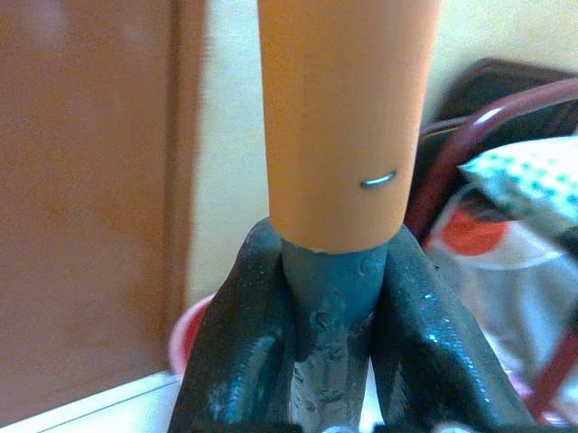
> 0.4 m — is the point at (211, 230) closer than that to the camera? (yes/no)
no
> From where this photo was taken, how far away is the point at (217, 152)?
0.578 m
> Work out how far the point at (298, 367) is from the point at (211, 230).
0.615 m
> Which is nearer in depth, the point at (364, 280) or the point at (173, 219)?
the point at (364, 280)
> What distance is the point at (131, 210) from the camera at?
0.564 m
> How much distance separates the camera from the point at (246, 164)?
0.623 m
